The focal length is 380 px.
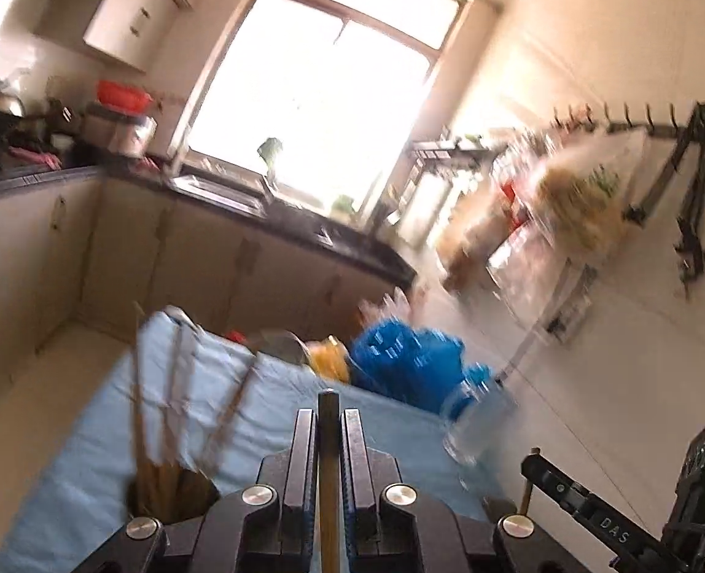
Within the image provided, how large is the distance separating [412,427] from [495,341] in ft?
1.440

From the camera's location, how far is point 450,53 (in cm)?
186.7

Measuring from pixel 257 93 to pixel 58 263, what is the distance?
1.392m

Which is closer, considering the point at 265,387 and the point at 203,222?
the point at 265,387

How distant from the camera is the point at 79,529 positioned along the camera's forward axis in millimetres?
216

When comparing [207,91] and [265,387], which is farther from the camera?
[207,91]

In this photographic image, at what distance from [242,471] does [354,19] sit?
7.518 feet

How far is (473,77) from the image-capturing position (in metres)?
1.876

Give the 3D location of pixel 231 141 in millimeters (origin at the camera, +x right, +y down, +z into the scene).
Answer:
(-675, -842, 1969)

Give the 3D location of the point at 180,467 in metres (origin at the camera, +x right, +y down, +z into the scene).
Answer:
(-0.137, 0.143, 0.254)

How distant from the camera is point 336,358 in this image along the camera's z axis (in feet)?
3.404

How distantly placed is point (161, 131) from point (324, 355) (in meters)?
1.610

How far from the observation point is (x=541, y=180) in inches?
27.79

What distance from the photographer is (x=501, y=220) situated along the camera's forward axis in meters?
1.075

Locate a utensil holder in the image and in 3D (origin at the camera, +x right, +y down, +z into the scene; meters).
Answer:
[173, 494], at (-0.141, 0.162, 0.241)

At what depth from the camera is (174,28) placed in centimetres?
157.4

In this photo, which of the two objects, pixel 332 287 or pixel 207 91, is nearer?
pixel 332 287

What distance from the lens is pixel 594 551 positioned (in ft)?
1.455

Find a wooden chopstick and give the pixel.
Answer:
[331,557]
